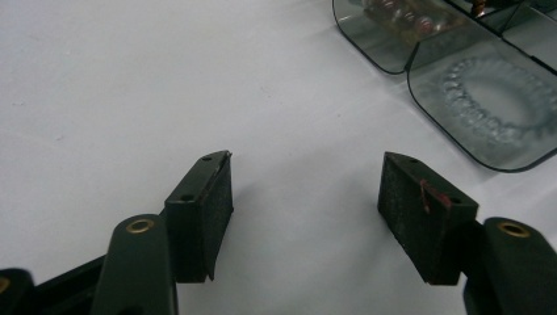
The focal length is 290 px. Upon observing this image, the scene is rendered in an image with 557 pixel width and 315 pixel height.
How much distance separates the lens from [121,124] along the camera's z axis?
12.8 centimetres

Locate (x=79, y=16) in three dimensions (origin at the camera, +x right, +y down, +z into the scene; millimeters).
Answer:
(-119, -85, 169)

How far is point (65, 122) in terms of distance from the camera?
0.128m

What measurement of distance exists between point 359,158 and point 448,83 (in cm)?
4.5

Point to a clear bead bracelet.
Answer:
[489, 97]

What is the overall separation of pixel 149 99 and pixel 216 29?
5.8 centimetres

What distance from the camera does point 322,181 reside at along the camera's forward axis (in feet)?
0.369

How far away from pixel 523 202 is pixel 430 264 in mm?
69

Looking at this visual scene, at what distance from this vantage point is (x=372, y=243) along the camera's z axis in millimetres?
100

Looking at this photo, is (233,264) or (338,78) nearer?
(233,264)

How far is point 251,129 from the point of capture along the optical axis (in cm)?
12.6

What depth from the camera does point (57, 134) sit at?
0.125 meters

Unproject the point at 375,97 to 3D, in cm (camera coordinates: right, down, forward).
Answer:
(4.5, -2.8, 13.5)

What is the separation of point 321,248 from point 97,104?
120 millimetres

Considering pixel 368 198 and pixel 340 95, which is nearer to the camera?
pixel 368 198

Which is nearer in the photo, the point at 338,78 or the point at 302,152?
the point at 302,152

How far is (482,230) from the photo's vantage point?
0.062 meters

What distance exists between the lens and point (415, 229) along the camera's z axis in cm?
7.5
